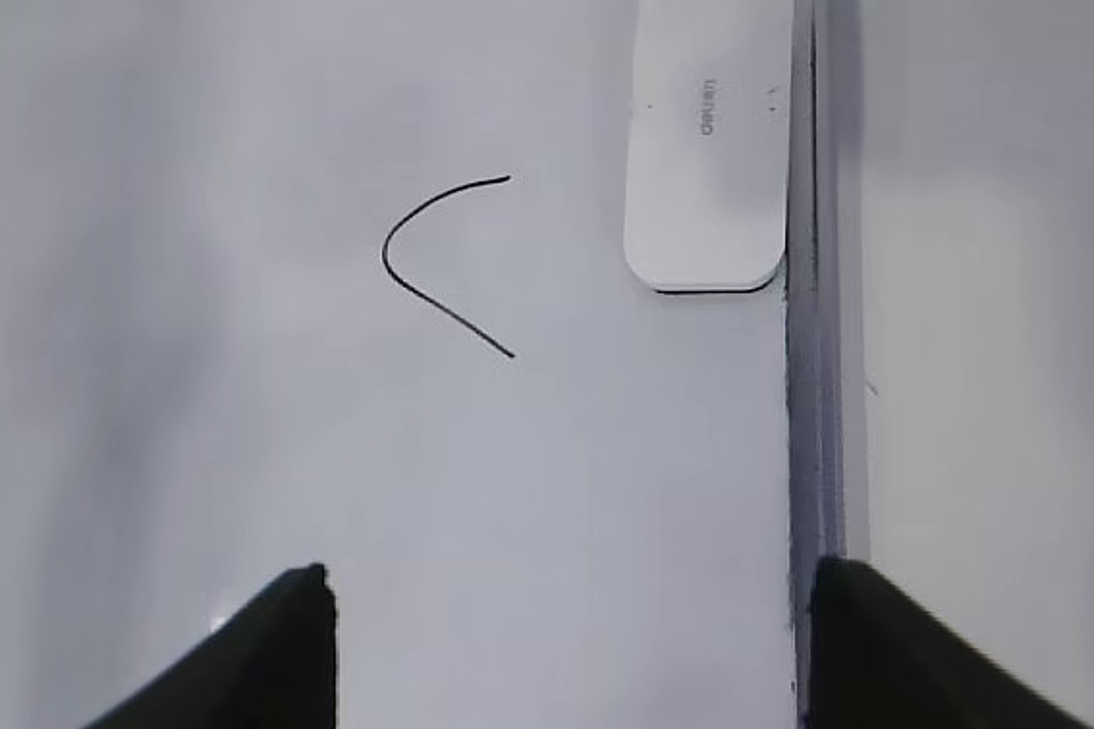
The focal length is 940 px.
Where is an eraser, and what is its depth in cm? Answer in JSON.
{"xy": [712, 143], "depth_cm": 36.8}
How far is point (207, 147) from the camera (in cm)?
45.0
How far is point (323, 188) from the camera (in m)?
0.434
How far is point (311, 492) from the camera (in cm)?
40.9
